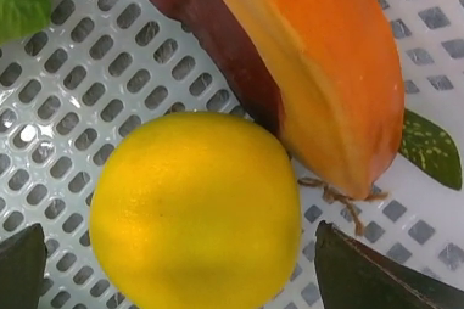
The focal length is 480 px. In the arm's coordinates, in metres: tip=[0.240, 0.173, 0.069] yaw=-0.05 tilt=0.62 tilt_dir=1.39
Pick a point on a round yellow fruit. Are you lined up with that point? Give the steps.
Round yellow fruit: at (194, 218)
Going straight down, the gripper lands at: (179, 244)
Gap right in the picture ≈ 0.004 m
Gap up in the picture ≈ 0.010 m
Picture right, in the arm's axes = (cos(yaw), sin(yaw)) = (cos(-0.05), sin(-0.05)) = (0.999, -0.050)
Picture up, in the arm's axes = (-sin(yaw), cos(yaw)) = (0.050, 0.999)
Move = gap right * picture right + gap up * picture up = 0.004 * (0.999, -0.050) + 0.010 * (0.050, 0.999) = (0.004, 0.010) m
New position = tip + move = (0.240, 0.173) + (0.004, 0.010) = (0.244, 0.183) m
Distance to move = sqrt(0.004^2 + 0.010^2) = 0.011 m
Lined up (within 0.02 m)? 0.011 < 0.02, so yes
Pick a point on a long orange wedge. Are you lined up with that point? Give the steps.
Long orange wedge: at (297, 21)
Going straight down, the gripper lands at: (179, 244)
Gap right in the picture ≈ 0.024 m
Gap up in the picture ≈ 0.064 m
Picture right, in the arm's axes = (cos(yaw), sin(yaw)) = (cos(-0.05), sin(-0.05)) = (0.999, -0.050)
Picture up, in the arm's axes = (-sin(yaw), cos(yaw)) = (0.050, 0.999)
Move = gap right * picture right + gap up * picture up = 0.024 * (0.999, -0.050) + 0.064 * (0.050, 0.999) = (0.027, 0.063) m
New position = tip + move = (0.240, 0.173) + (0.027, 0.063) = (0.267, 0.236) m
Distance to move = sqrt(0.027^2 + 0.063^2) = 0.069 m
Lined up (within 0.02 m)? 0.069 >= 0.02, so no
